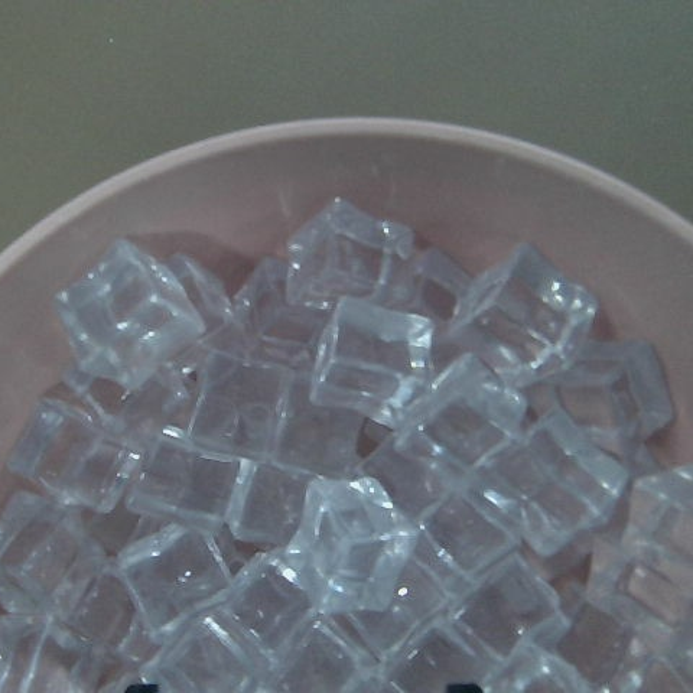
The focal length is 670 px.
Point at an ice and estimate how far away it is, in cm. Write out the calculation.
Location: (374, 350)
Edges: (319, 346), (428, 377)
Span in pixels = sqrt((428 - 319)^2 + (377 - 346)^2) = 113 px
Physical span ≈ 2.7 cm
Distance = focal length * physical span / span in pixels = 670 * 2.7 / 113 = 16.0 cm
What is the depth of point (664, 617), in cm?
14.9
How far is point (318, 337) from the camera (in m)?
0.164
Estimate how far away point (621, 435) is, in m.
0.153
